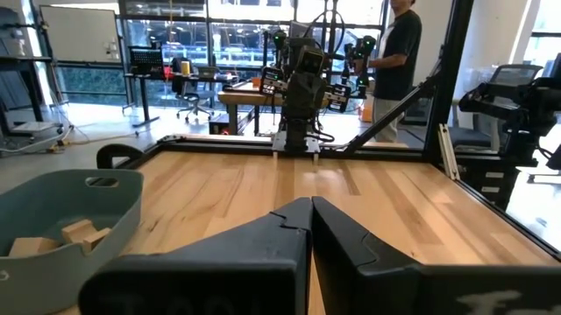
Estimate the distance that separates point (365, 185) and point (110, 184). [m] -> 0.47 metres
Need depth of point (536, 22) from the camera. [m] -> 3.58 metres
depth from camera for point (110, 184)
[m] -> 0.44 metres
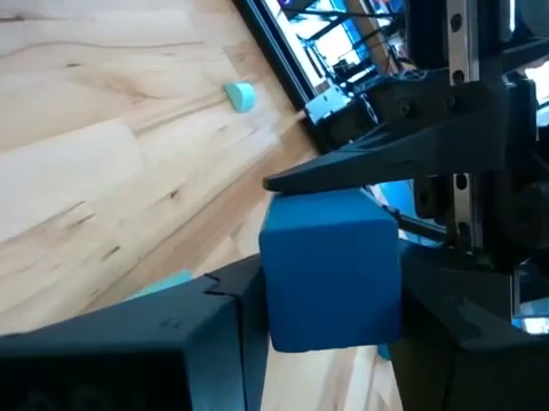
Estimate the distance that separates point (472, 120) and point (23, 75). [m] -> 0.26 metres
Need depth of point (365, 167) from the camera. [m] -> 0.12 metres
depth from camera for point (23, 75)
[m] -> 0.24 metres
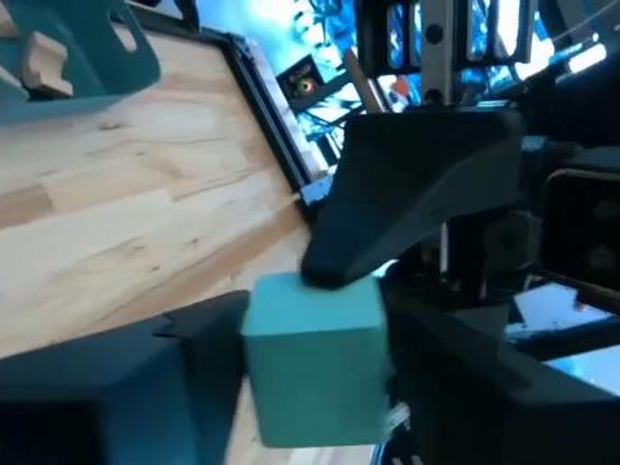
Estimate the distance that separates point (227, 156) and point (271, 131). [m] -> 0.17 metres
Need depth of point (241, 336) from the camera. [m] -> 0.09 metres
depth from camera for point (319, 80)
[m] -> 2.66 metres
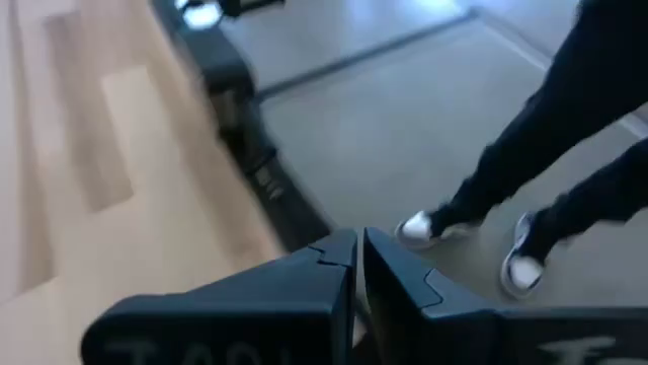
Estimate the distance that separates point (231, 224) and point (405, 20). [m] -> 1.24 metres
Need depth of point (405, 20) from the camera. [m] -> 1.19 metres
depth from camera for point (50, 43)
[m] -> 0.25 metres
